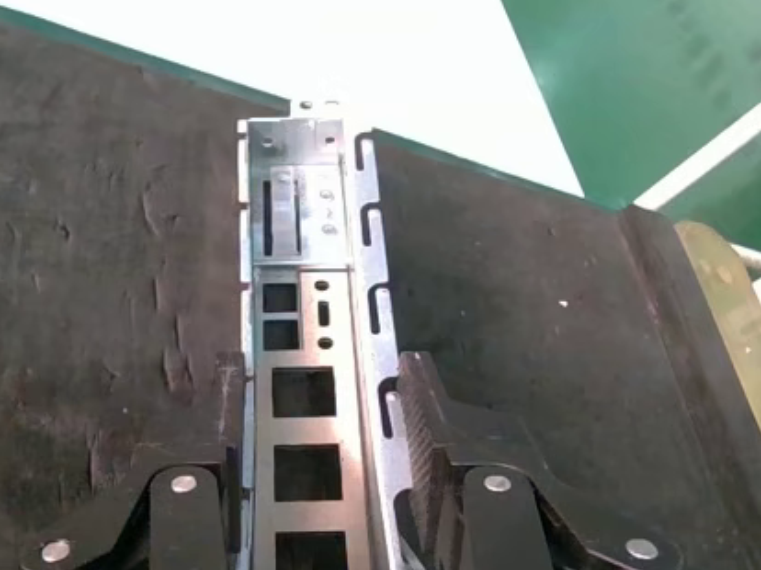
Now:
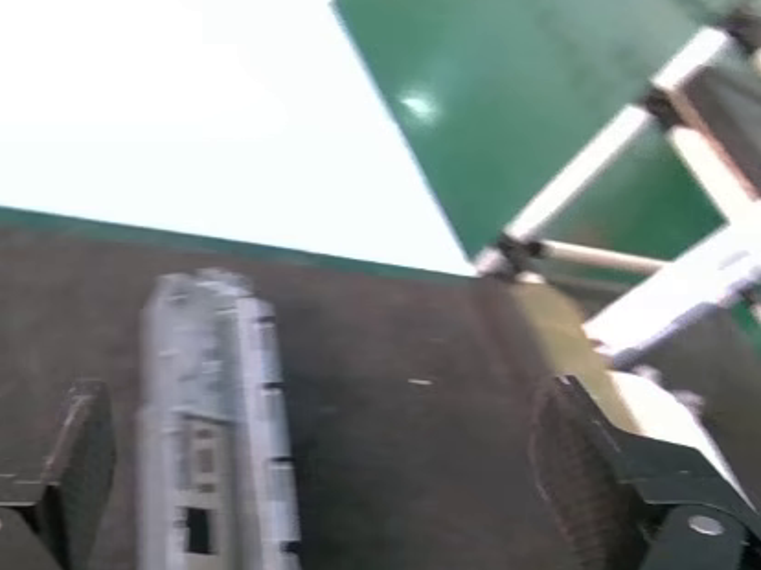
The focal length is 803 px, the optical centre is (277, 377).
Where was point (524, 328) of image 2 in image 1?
[688, 268]
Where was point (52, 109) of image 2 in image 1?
[179, 1]
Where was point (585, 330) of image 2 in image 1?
[753, 286]
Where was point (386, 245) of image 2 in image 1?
hidden
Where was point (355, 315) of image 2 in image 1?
[497, 222]
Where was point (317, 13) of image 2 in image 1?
out of view
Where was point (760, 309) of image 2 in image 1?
out of view
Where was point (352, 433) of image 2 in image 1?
[486, 342]
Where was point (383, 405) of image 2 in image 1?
[522, 319]
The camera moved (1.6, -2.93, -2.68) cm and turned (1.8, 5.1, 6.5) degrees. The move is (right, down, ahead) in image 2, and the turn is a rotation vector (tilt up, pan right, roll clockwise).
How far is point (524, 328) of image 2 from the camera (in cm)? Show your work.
Same point in image 1: (688, 268)
Lens distortion: small
Without the rotation = (688, 268) rotated by (-1.8, -5.1, -6.5) degrees = (587, 257)
Parallax in y = 257 - 328 = -71 px
Pixels from centre = 257 - 377 = -120 px
Depth = (focal length * move down - pixels from centre * move ahead) / parallax = (803 * (-2.93) - (-120) * (-2.68)) / (-71) = (-2352.79 - 321.6) / (-71) = -2674.39 / (-71) = 37.7 cm
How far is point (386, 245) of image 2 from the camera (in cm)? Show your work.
Same point in image 1: hidden, so can't triangulate
Depth: about 61.8 cm
